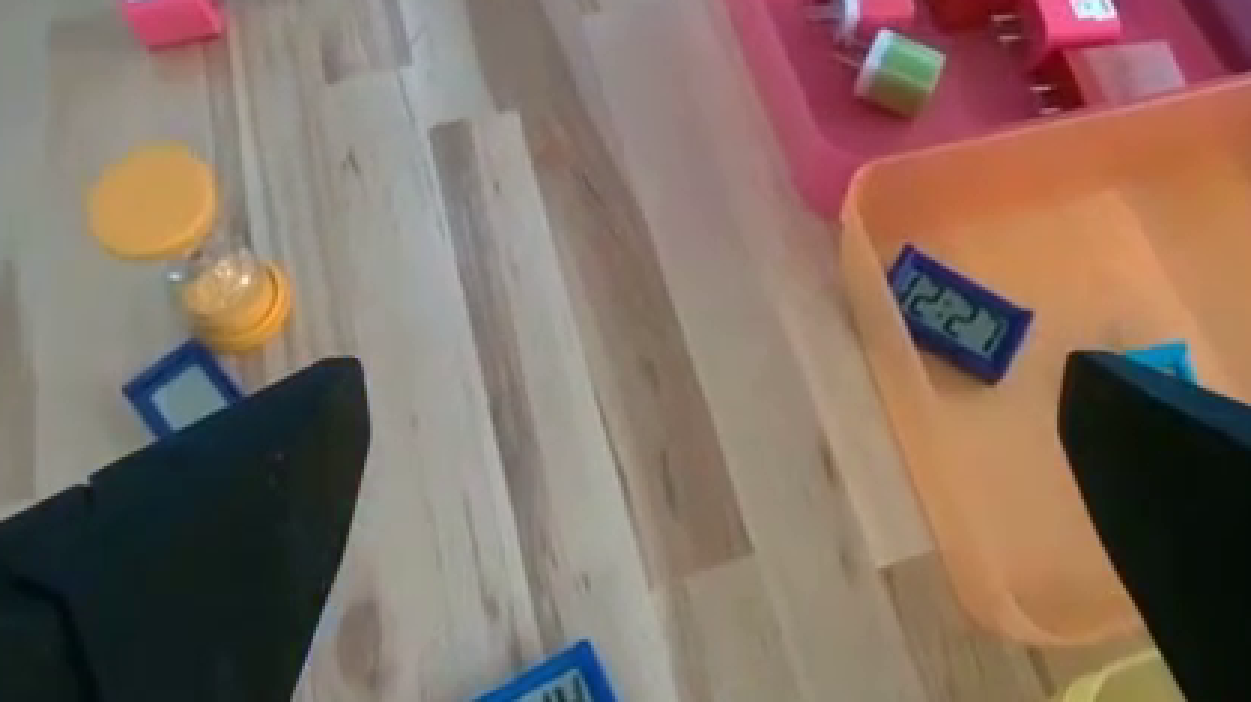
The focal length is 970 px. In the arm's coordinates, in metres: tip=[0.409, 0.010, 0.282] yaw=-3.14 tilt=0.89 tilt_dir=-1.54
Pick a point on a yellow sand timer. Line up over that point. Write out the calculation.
Yellow sand timer: at (156, 222)
Spot straight below the gripper: (695, 667)
Offset right in the image ≈ -0.184 m
Offset up in the image ≈ 0.127 m
Image right, in the arm's axes = (cos(yaw), sin(yaw)) = (cos(-3.14), sin(-3.14)) = (-1.000, -0.002)
Image up, in the arm's axes = (-sin(yaw), cos(yaw)) = (0.002, -1.000)
Move = offset right * image right + offset up * image up = -0.184 * (-1.000, -0.002) + 0.127 * (0.002, -1.000) = (0.184, -0.127) m
Target = tip + move = (0.409, 0.010) + (0.184, -0.127) = (0.593, -0.117) m
Distance to move = sqrt(0.184^2 + (-0.127)^2) = 0.224 m
Already lined up (within 0.02 m)? 0.224 >= 0.02, so no
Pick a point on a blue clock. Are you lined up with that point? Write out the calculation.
Blue clock: at (965, 324)
Spot straight below the gripper: (695, 667)
Offset right in the image ≈ 0.117 m
Offset up in the image ≈ 0.132 m
Image right, in the arm's axes = (cos(yaw), sin(yaw)) = (cos(-3.14), sin(-3.14)) = (-1.000, -0.002)
Image up, in the arm's axes = (-sin(yaw), cos(yaw)) = (0.002, -1.000)
Move = offset right * image right + offset up * image up = 0.117 * (-1.000, -0.002) + 0.132 * (0.002, -1.000) = (-0.117, -0.132) m
Target = tip + move = (0.409, 0.010) + (-0.117, -0.132) = (0.292, -0.122) m
Distance to move = sqrt((-0.117)^2 + (-0.132)^2) = 0.176 m
Lined up (within 0.02 m)? 0.176 >= 0.02, so no
